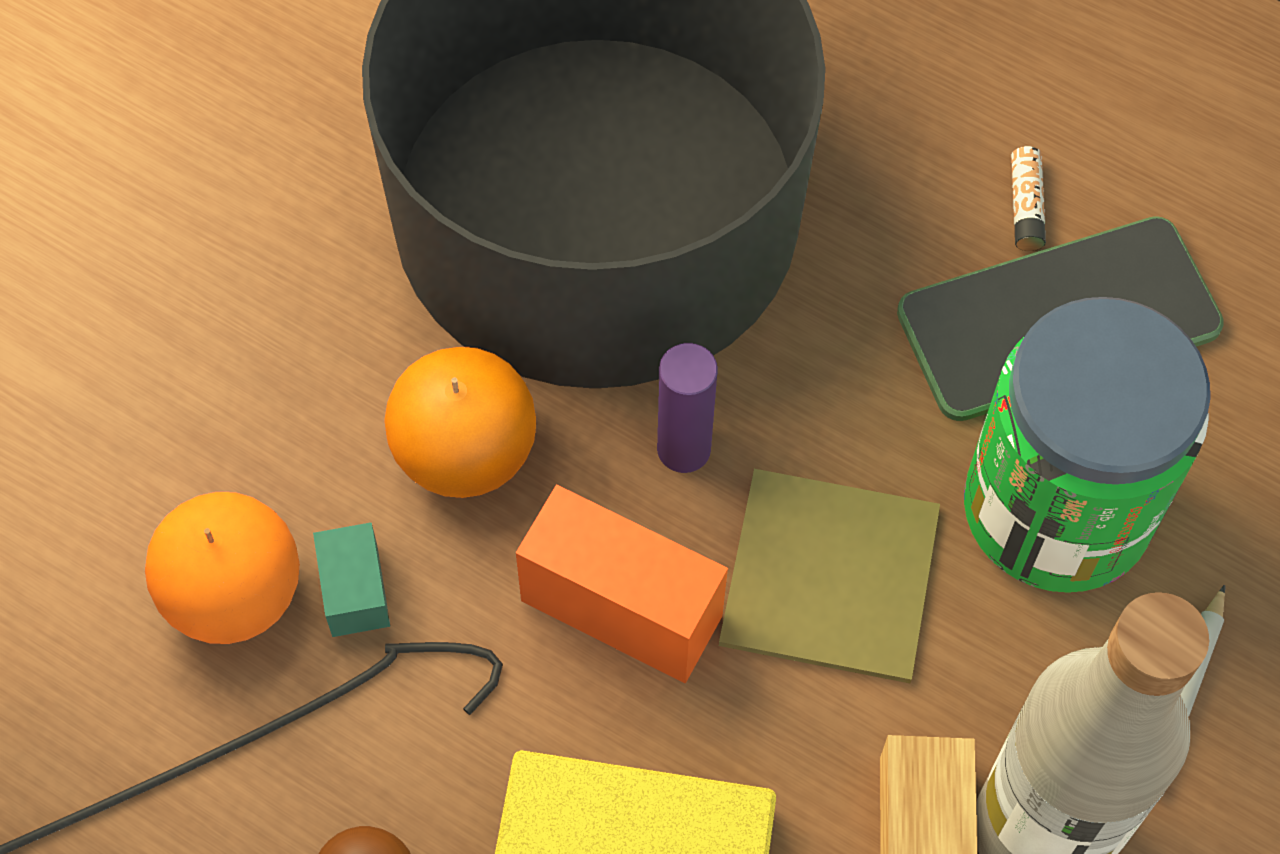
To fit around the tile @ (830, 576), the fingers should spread 8.4 centimeters.
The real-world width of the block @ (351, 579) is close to 2.6 centimeters.
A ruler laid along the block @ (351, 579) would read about 4.6 centimeters.
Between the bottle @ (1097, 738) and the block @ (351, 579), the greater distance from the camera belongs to the block.
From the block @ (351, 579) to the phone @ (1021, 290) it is 33.8 centimeters.
